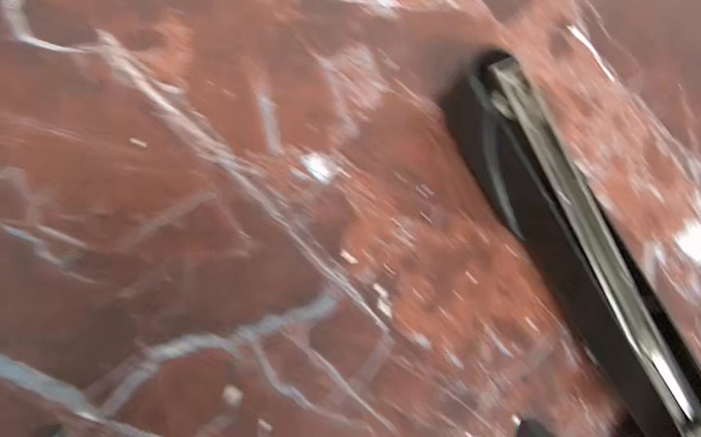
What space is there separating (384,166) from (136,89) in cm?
9.7

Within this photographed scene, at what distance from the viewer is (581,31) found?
271 mm

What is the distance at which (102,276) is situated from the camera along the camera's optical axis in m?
0.17

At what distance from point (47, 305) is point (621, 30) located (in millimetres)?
281

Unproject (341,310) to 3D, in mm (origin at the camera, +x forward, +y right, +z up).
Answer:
(194, -4, -29)

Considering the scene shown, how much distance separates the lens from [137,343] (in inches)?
6.60

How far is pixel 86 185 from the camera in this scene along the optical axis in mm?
172

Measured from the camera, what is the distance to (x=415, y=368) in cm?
19.9

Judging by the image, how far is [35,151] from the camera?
0.17m

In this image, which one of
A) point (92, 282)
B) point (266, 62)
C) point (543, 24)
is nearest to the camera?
point (92, 282)

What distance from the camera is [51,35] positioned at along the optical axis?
6.99 inches

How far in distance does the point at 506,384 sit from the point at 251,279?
98 mm

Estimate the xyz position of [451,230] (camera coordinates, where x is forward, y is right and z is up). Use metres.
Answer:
(0.217, 0.038, -0.003)

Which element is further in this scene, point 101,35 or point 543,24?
point 543,24

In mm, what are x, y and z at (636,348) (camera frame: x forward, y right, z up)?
(202, 95, -39)

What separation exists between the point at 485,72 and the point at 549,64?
0.07 m

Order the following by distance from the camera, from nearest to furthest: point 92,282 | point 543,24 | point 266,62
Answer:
1. point 92,282
2. point 266,62
3. point 543,24

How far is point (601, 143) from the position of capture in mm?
257

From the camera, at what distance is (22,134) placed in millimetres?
167

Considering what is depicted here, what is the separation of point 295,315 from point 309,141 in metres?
0.06

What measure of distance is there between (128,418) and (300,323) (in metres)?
0.06

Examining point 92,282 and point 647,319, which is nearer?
point 92,282

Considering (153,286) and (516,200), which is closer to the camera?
(153,286)
